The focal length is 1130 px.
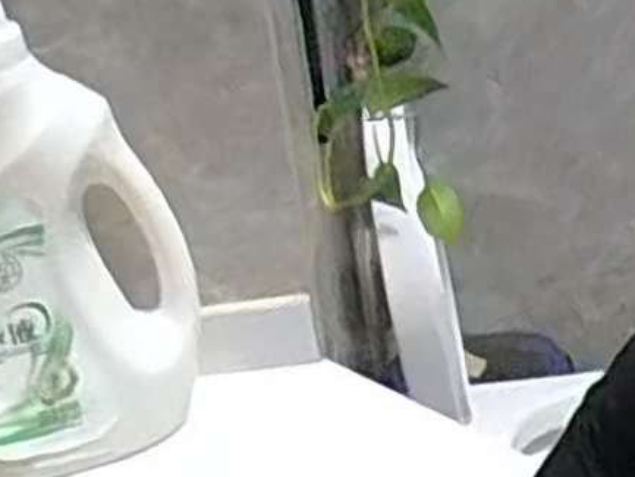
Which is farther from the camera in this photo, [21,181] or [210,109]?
[210,109]

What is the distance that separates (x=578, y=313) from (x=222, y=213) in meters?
1.065

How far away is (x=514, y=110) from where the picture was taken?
5.187 feet

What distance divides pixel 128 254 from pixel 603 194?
1.032m

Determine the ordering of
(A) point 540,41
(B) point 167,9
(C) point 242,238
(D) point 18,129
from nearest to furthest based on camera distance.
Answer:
1. (D) point 18,129
2. (B) point 167,9
3. (C) point 242,238
4. (A) point 540,41

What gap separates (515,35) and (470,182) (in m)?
0.229

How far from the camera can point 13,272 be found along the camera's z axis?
65.1cm

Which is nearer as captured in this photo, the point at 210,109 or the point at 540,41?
the point at 210,109

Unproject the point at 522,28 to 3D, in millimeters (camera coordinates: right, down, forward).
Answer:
(281, -288, 1519)

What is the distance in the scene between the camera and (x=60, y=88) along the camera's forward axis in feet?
2.081

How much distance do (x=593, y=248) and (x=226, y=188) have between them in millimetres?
1041

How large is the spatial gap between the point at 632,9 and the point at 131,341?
1.054m

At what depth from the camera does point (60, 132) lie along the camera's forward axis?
2.066 feet

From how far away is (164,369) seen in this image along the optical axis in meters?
0.719

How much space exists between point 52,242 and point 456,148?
1.013 m

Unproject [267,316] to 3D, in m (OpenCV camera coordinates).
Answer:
(-0.033, 0.053, 0.775)

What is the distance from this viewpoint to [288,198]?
2.455 feet

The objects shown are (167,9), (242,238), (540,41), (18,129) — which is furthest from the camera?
(540,41)

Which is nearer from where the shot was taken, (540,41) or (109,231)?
(109,231)

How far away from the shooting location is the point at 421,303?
1069 millimetres

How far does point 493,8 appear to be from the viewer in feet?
4.911

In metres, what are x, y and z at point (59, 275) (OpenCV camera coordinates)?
(-0.147, 0.021, 0.666)

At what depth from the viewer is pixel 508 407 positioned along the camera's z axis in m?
1.397
